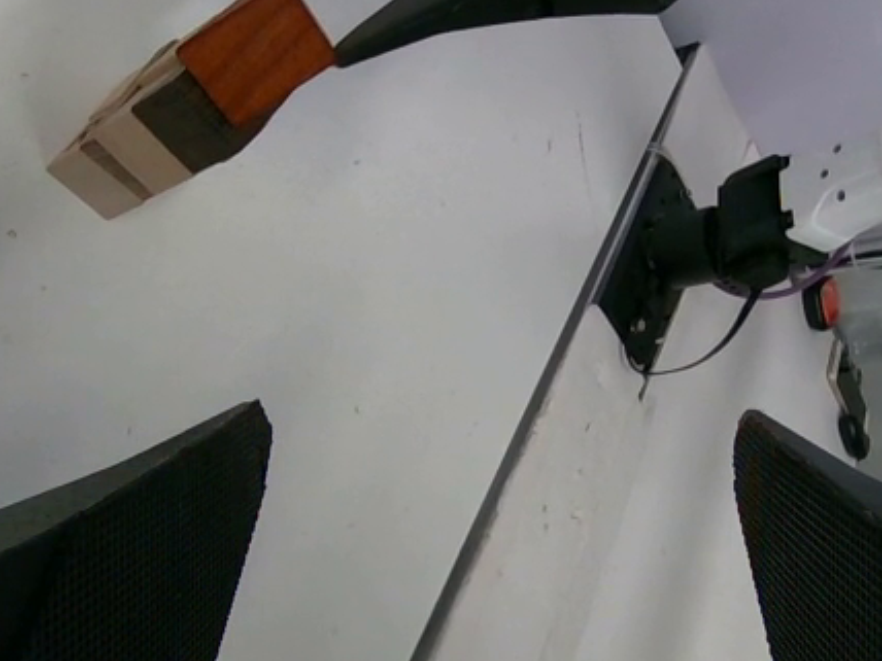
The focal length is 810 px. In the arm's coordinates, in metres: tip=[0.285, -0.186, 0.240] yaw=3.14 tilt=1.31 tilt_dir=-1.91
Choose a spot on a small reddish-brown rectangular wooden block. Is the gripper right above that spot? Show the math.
Small reddish-brown rectangular wooden block: pixel (264, 48)
Spot straight below the gripper: (19, 478)
Gap right in the picture ≈ 0.005 m
Gap up in the picture ≈ 0.129 m
Picture right, in the arm's axes = (cos(yaw), sin(yaw)) = (cos(3.14), sin(3.14)) = (-1.000, 0.002)
Picture up, in the arm's axes = (-sin(yaw), cos(yaw)) = (-0.002, -1.000)
Move = gap right · picture right + gap up · picture up = 0.005 · (-1.000, 0.002) + 0.129 · (-0.002, -1.000) = (-0.005, -0.129) m
Goal = tip + move = (0.285, -0.186) + (-0.005, -0.129) = (0.280, -0.315) m
Distance to move = √((-0.005)² + (-0.129)²) = 0.129 m
Lined up (within 0.02 m)? 0.129 ≥ 0.02, so no
